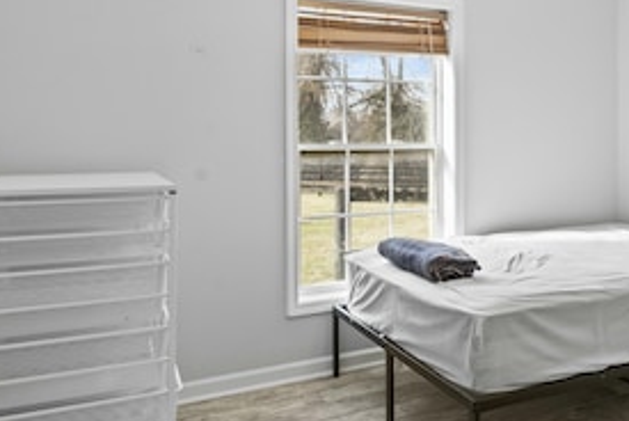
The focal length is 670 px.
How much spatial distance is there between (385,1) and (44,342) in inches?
96.2

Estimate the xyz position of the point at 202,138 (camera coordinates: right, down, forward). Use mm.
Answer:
(-523, -368, 3505)

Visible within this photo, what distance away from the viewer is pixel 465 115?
400 centimetres

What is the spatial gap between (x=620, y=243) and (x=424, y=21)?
1.72 meters

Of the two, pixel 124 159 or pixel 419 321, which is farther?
pixel 124 159

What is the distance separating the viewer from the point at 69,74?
3298 millimetres

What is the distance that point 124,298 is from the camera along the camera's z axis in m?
2.45

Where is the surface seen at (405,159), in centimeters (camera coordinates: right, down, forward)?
(57, -32, 404)

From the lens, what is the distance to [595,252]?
10.6ft

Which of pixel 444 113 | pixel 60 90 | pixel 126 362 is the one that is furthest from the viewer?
pixel 444 113

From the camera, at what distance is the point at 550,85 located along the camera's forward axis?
421cm

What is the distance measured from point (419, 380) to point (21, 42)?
246cm

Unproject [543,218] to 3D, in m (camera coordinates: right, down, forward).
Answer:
(1.52, 0.06, 4.27)

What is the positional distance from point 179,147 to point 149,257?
3.49 ft

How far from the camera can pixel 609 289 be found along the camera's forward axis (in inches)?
101

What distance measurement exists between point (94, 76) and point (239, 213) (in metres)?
0.92

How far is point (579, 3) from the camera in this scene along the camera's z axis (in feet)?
14.0

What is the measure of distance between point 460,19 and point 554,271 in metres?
1.80

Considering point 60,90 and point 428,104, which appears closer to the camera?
point 60,90

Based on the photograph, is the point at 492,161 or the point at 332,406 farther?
the point at 492,161

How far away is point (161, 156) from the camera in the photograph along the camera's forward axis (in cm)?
345

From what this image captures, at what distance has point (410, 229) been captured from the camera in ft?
13.4

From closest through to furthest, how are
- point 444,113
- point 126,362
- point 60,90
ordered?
1. point 126,362
2. point 60,90
3. point 444,113
